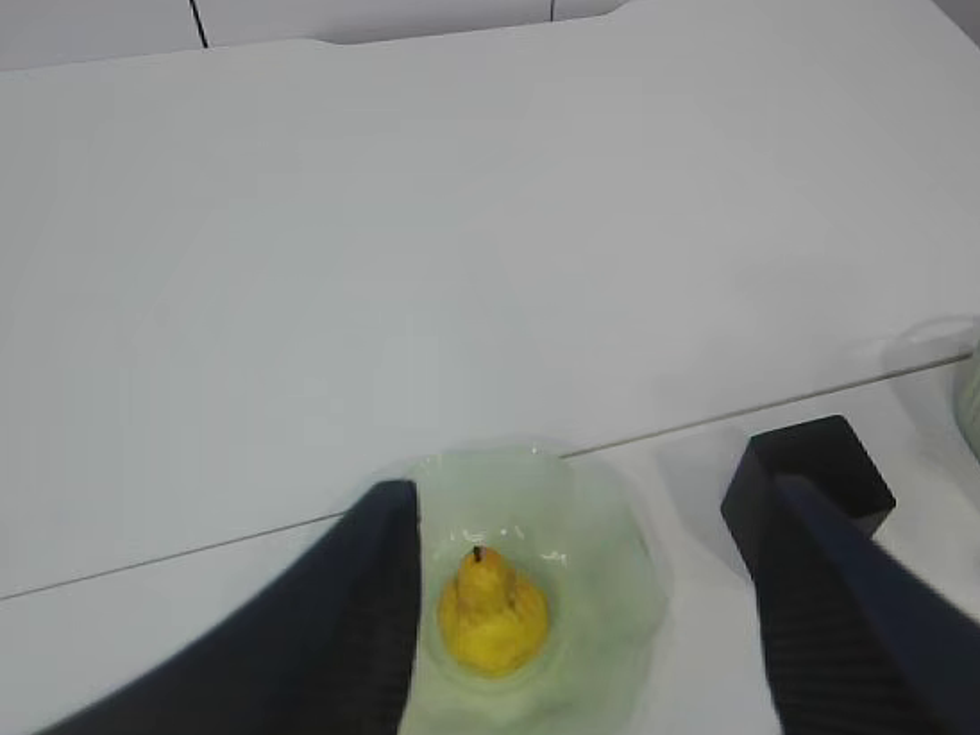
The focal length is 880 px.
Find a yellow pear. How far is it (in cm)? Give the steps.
Location: (490, 608)
Endpoints: (453, 579), (531, 657)
Span in the image = √((531 - 453)² + (657 - 579)²) = 110 px
Actual span ≈ 7.1 cm
Distance = focal length × actual span / span in the image = 880 × 7.1 / 110 = 56.8 cm
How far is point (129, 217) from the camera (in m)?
0.824
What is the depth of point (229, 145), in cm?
89.5
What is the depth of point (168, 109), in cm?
92.3
